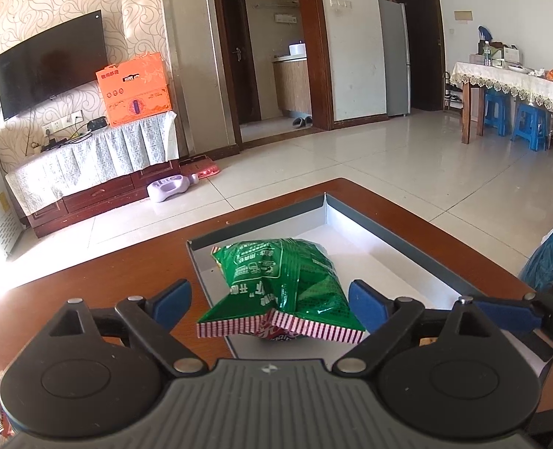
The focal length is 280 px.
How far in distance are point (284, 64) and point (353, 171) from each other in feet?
7.133

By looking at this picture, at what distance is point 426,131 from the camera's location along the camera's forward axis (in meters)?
2.399

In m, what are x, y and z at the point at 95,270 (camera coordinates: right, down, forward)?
(-0.224, 0.059, 0.287)

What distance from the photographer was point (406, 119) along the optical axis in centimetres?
290.2

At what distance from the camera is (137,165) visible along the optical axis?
4.928 feet

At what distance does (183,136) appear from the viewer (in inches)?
76.81

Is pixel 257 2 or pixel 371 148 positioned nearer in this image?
pixel 371 148

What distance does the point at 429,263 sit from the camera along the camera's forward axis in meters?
0.195

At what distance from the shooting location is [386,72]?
8.779 ft

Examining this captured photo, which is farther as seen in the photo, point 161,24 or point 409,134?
point 409,134

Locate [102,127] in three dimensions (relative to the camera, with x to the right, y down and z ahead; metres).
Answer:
(-1.215, -0.674, 1.565)

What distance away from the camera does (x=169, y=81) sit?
5.572ft

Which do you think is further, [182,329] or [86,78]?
[86,78]

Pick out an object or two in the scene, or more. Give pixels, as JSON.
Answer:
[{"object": "crinkled green snack bag", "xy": [282, 279]}]

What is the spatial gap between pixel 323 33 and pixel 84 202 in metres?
2.425

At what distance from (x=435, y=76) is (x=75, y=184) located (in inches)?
185.17

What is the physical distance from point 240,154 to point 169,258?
197.4 centimetres

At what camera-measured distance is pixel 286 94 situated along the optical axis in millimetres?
3251
